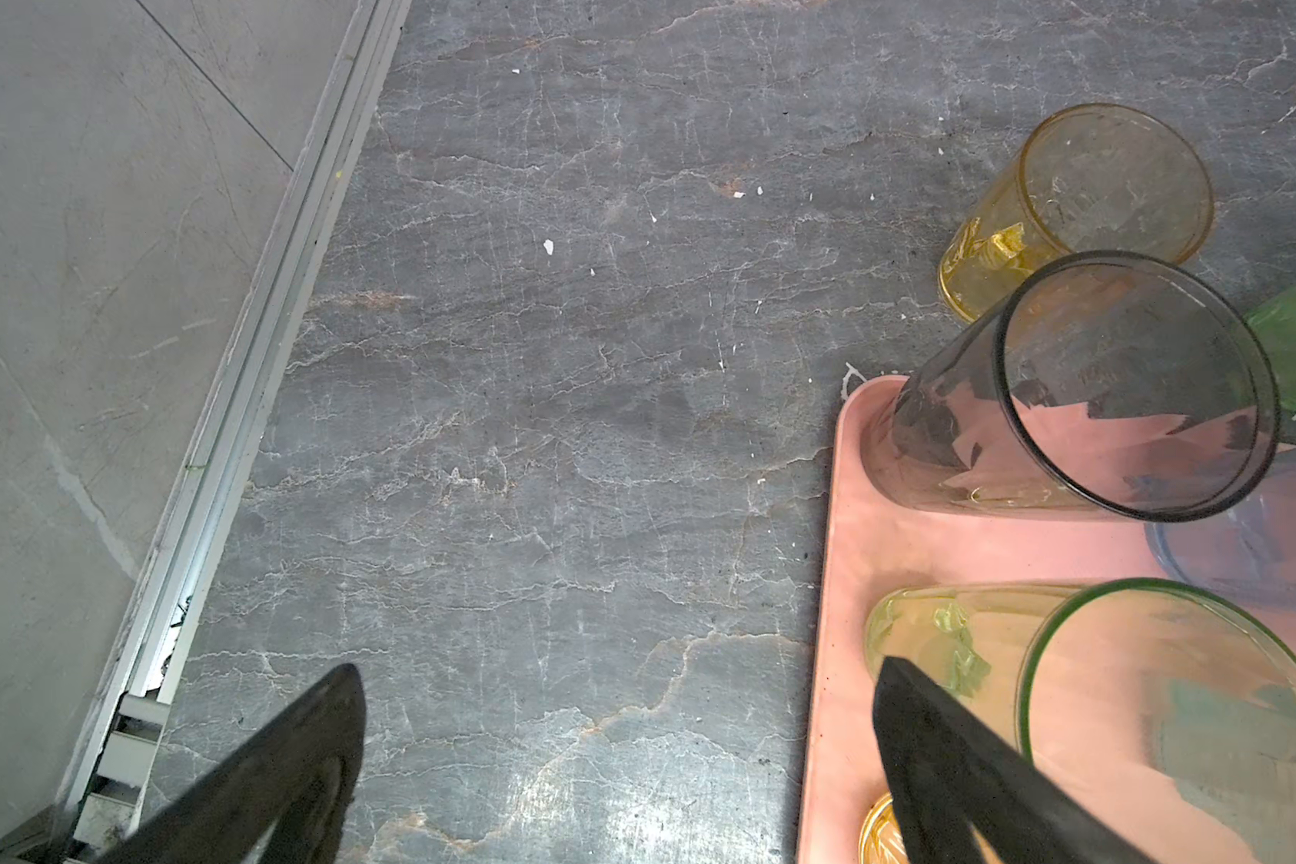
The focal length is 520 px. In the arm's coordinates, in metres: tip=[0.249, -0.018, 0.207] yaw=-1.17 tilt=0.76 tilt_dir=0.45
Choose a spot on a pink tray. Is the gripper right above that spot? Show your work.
Pink tray: at (892, 546)
Spot straight below the gripper: (633, 615)
Offset right in the picture ~ 0.143 m
Offset up in the picture ~ 0.032 m
Picture right, in the arm's axes = (cos(yaw), sin(yaw)) = (cos(-1.17), sin(-1.17)) = (0.390, -0.921)
Picture up, in the arm's axes = (-sin(yaw), cos(yaw)) = (0.921, 0.390)
Move = offset right * picture right + offset up * picture up = 0.143 * (0.390, -0.921) + 0.032 * (0.921, 0.390) = (0.085, -0.119) m
New position = tip + move = (0.249, -0.018) + (0.085, -0.119) = (0.334, -0.137) m
Length of the move = sqrt(0.085**2 + (-0.119)**2) = 0.146 m
Lined up (within 0.02 m)? 0.146 >= 0.02, so no
